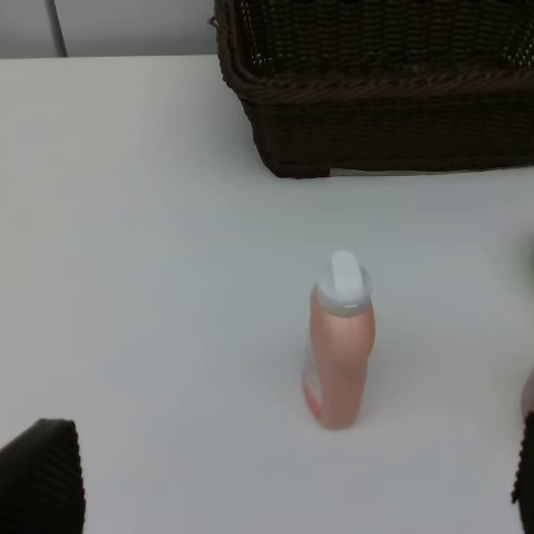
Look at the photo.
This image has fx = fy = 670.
In this image, is the pink bottle narrower than 0.014 m?
Answer: No
ok so the pink bottle and the dark basket, which one is further away from the camera in this shot
Answer: The dark basket
